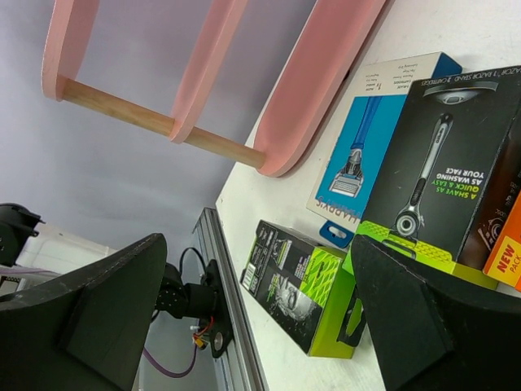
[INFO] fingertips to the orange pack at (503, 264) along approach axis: 19mm.
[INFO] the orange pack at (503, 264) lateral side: Right.
